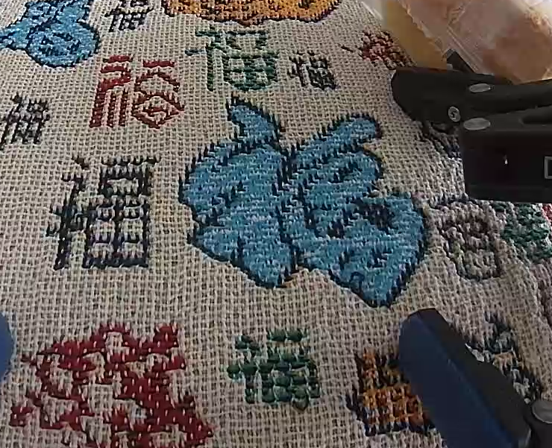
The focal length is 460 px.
Q: between the spot at (x=312, y=85) and the spot at (x=124, y=323) which is further from camera
A: The spot at (x=312, y=85).
Q: between the spot at (x=162, y=101) and the spot at (x=504, y=102) which is further from camera
A: The spot at (x=162, y=101).
Q: How far off is the spot at (x=236, y=417) from whoever took this picture, in inches?
A: 4.0 inches.
Q: Give an estimate of the distance between the spot at (x=162, y=101) and the spot at (x=236, y=417). I need it in inches.
A: 4.1 inches.
